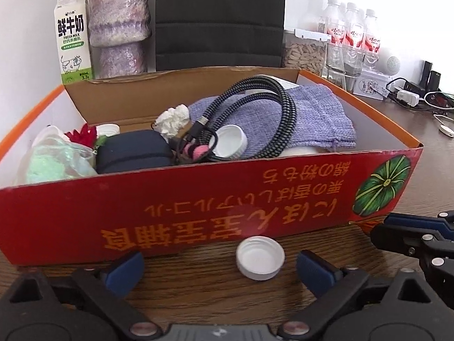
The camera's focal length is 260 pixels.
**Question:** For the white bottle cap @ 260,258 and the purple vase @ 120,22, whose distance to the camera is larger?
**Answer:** The purple vase is farther.

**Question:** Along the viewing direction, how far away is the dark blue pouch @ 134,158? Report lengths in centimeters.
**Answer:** Roughly 20.0 centimeters.

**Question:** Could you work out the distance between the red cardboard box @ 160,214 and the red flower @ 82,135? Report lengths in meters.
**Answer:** That's roughly 0.125 meters.

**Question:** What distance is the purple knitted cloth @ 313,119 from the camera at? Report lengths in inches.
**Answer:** Close to 8.0 inches.

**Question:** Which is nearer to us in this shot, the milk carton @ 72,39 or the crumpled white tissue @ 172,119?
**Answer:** Closer: the crumpled white tissue

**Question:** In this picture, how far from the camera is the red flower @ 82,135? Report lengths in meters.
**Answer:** 0.201 meters or so.

